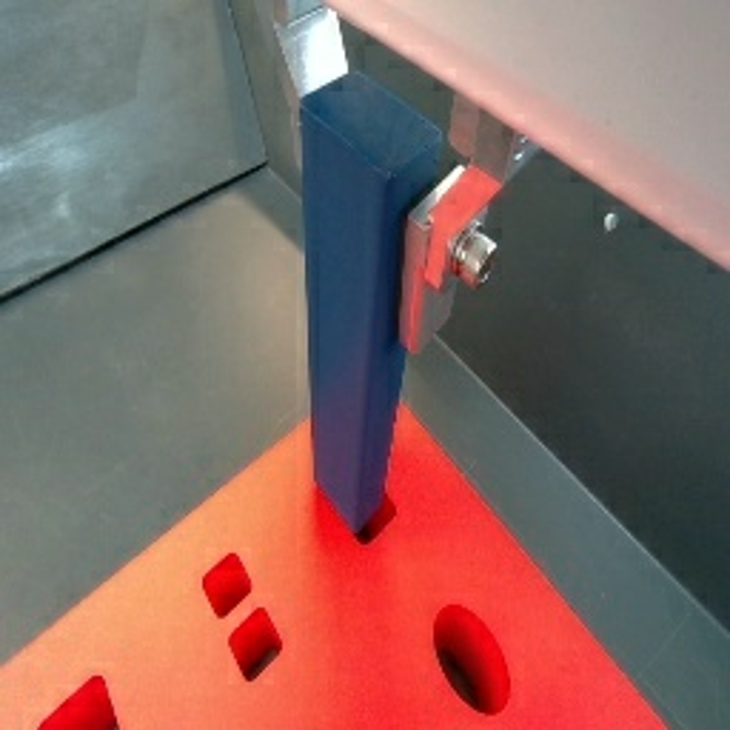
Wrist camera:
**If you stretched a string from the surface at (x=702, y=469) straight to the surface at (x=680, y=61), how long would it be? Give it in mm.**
250

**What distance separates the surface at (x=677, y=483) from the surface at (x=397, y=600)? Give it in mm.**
175

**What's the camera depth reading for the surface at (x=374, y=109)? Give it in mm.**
115

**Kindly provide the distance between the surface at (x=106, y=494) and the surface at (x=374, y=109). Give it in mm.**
254

